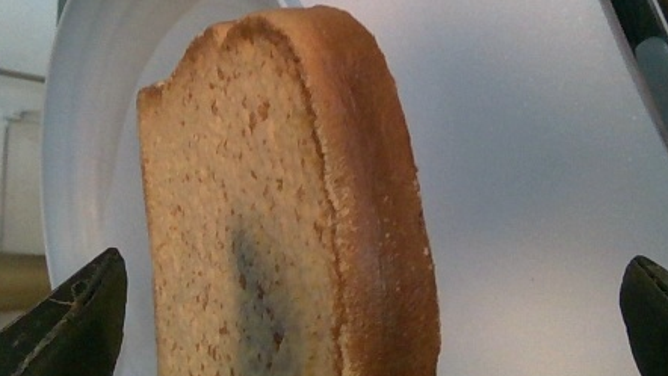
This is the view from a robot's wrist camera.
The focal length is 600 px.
**Which way should I jog the tool to line it up with the plate near (105, 103), left or right?
a. left
b. right**
a

**What's the along-axis gap between the gripper tips and the plate near (105, 103)?
a. 324 mm
b. 630 mm
c. 166 mm**
c

**Please estimate how far the bread near (280, 252) lies ahead of the gripper tips along its pointing axis.**
13 mm

